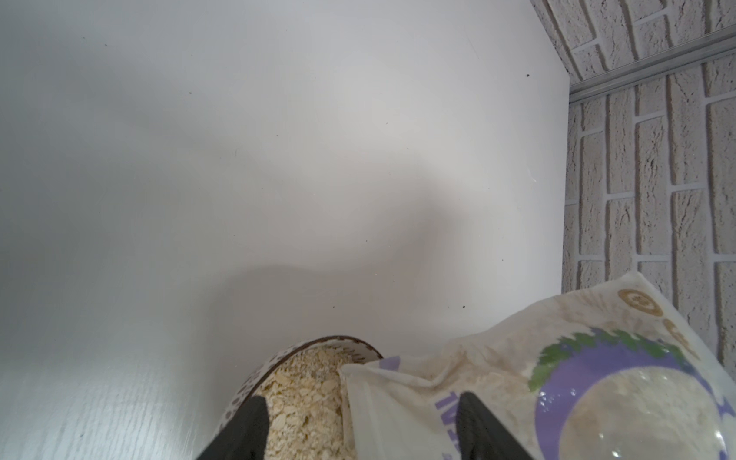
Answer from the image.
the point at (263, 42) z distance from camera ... 19 cm
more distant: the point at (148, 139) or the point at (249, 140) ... the point at (249, 140)
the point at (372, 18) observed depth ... 26 cm
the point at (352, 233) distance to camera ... 23 cm
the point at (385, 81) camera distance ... 26 cm
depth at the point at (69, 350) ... 13 cm
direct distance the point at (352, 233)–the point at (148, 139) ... 14 cm
